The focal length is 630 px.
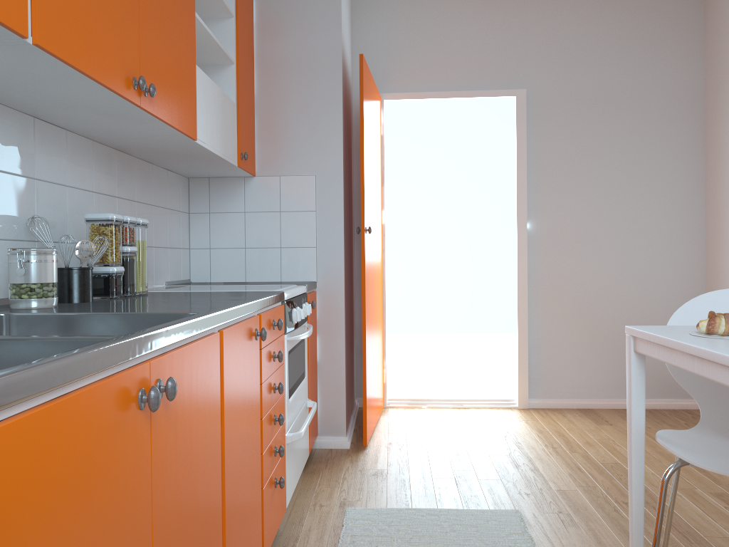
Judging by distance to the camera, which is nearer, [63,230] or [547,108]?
[63,230]

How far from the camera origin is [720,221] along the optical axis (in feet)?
12.6

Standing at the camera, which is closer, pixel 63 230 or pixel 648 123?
pixel 63 230

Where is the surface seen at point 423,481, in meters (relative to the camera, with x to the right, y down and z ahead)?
(0.34, 0.94, 2.76)

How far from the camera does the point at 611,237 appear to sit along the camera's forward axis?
405cm

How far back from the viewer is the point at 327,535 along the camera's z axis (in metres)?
2.24

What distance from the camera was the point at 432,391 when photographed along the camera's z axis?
9.80 metres

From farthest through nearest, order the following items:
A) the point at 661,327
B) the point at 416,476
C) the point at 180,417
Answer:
the point at 416,476, the point at 661,327, the point at 180,417

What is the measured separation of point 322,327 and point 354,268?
969 mm

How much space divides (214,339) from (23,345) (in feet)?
1.43

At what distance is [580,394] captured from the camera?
4079 millimetres

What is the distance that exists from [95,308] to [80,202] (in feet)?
2.52

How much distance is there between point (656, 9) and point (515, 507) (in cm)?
328

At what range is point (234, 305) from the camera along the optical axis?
5.19 feet

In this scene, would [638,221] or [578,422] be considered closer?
[578,422]

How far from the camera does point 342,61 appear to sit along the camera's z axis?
3.25 metres

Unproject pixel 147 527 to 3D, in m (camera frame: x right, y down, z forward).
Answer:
(-0.31, 0.41, 1.00)

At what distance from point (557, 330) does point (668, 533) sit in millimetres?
2125

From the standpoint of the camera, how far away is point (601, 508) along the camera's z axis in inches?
96.5

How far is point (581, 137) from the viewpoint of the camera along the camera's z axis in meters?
4.06

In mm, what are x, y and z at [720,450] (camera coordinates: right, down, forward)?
(1011, 496, 1702)

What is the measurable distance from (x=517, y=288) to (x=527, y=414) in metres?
0.79

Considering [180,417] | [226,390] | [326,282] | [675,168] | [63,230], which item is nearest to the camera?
[180,417]
